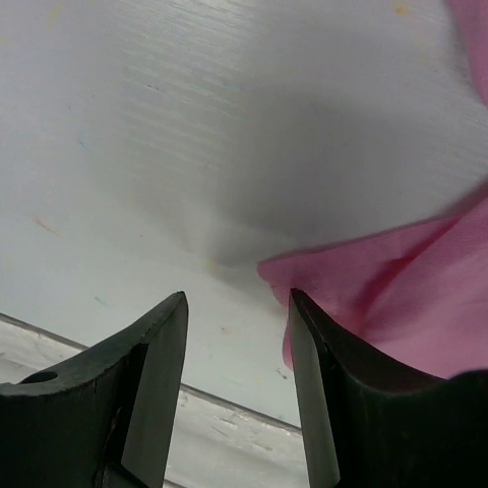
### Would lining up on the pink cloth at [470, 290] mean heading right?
Yes

